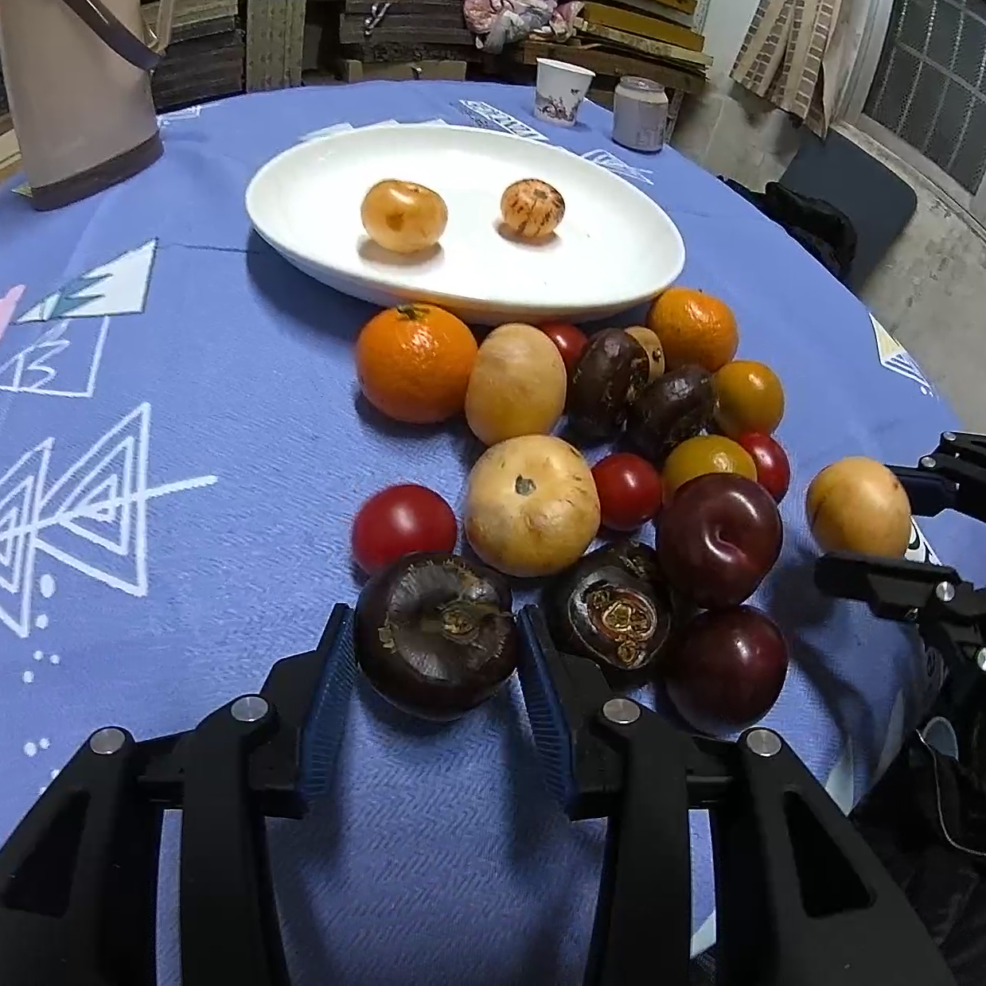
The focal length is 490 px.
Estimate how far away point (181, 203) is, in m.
0.287
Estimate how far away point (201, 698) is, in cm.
12.4
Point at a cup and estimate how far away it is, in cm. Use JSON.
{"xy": [563, 91], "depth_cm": 42.2}
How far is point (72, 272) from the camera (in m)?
0.238
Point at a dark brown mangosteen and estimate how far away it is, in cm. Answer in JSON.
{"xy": [436, 644], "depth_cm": 10.7}
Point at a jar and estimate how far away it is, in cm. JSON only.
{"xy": [643, 111], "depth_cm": 39.7}
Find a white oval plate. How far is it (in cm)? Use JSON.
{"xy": [627, 270], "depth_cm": 25.1}
